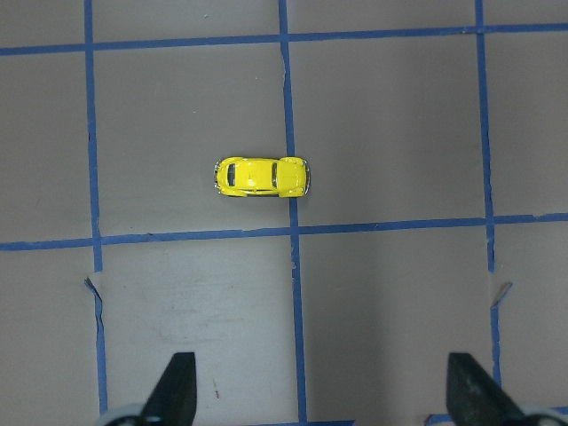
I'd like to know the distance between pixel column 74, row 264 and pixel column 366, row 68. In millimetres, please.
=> 430 millimetres
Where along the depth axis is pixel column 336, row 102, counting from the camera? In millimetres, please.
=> 503 millimetres
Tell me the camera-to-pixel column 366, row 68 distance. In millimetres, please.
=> 504 millimetres
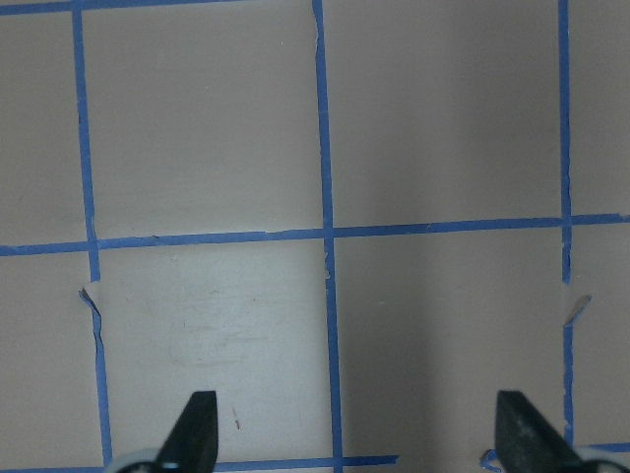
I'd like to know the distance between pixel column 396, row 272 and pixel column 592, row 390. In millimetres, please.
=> 239 millimetres
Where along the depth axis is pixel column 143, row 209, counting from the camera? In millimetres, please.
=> 461 millimetres
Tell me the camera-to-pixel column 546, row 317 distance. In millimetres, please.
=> 465 millimetres
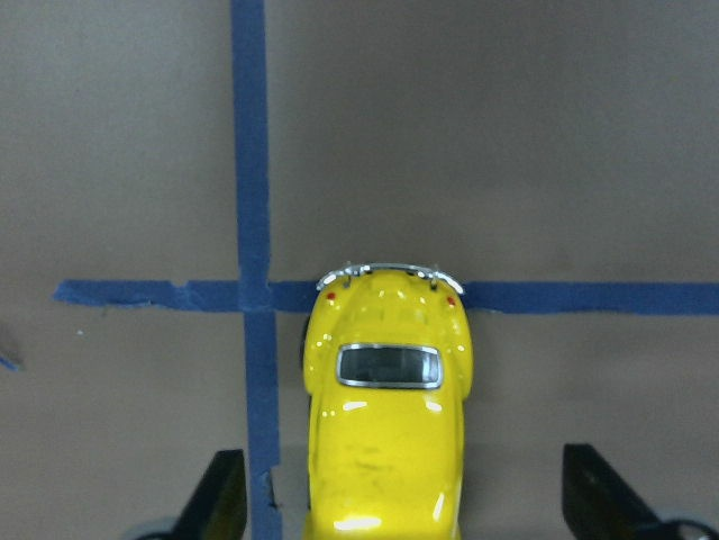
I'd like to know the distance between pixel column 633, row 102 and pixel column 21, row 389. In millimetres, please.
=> 211 millimetres
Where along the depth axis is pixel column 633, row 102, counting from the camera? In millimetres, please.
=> 152 millimetres
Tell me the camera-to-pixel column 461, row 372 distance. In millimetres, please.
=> 138 millimetres
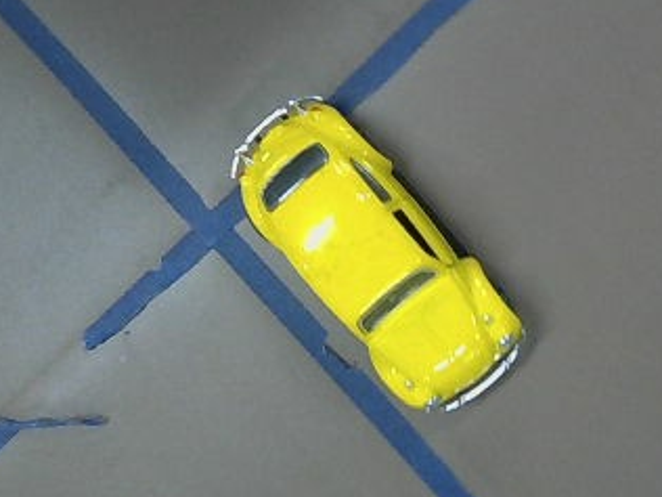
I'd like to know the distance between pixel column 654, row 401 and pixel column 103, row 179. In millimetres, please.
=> 206 millimetres
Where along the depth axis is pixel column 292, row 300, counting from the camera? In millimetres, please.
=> 342 millimetres
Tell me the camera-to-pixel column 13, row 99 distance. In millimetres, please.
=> 361 millimetres
